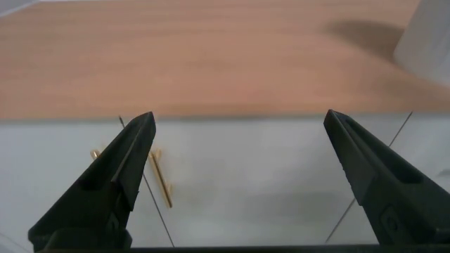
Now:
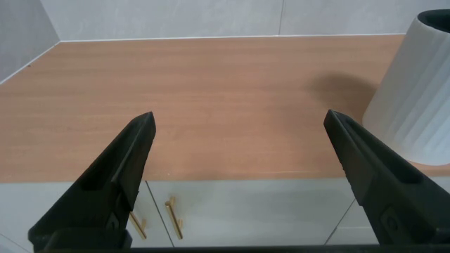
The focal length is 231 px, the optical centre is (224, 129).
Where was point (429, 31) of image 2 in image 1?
out of view
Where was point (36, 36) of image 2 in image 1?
out of view
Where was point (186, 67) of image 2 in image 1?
[180, 17]
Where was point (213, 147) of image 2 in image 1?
[209, 78]
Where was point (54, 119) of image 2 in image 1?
[13, 55]
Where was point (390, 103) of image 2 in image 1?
[442, 13]
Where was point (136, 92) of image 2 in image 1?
[119, 35]
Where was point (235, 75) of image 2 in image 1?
[237, 22]
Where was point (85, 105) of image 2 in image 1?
[55, 45]
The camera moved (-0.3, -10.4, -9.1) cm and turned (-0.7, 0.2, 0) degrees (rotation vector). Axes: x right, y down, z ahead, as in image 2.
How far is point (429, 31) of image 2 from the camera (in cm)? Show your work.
Same point in image 1: out of view, so can't triangulate
Estimated depth ≈ 29.9 cm
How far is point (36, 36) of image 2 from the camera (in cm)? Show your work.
Same point in image 1: out of view, so can't triangulate
Estimated depth ≈ 69.4 cm
